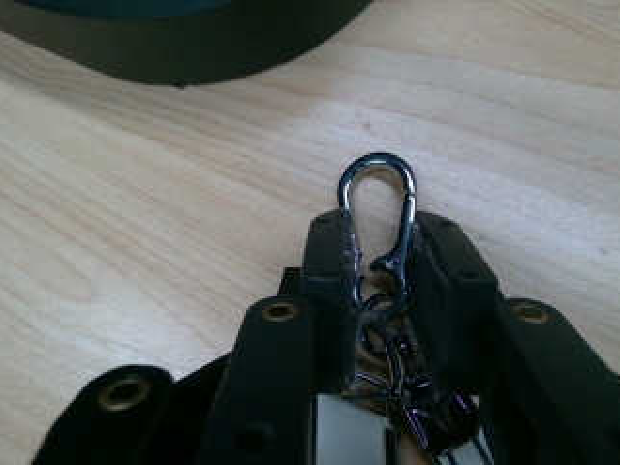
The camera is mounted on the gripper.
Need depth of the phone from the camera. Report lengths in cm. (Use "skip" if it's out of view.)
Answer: skip
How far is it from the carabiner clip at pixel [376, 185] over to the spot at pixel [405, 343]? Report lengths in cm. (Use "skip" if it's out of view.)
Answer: approx. 4.9 cm
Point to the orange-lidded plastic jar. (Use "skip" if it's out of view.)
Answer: skip
